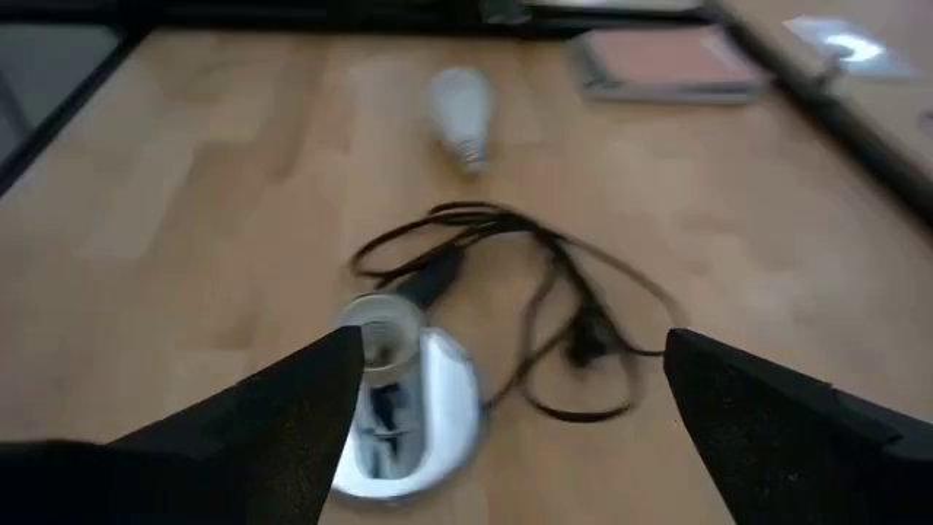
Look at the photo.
Depth estimate for the socket located at 389,393, please. I need it in cm. No need to be exact. Answer in JSON. Answer: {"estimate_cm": 20}
How far do I need to slide sideways to line up with the socket located at 389,393? I need it in cm. No need to be exact. Answer in JSON. Use signs: + is right. Answer: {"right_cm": -4}
How far above or below the gripper's pointing line does the socket located at 389,393 sit in the in-hand camera? I need it in cm. No need to be exact. Answer in JSON. Use signs: + is down. Answer: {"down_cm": 6}
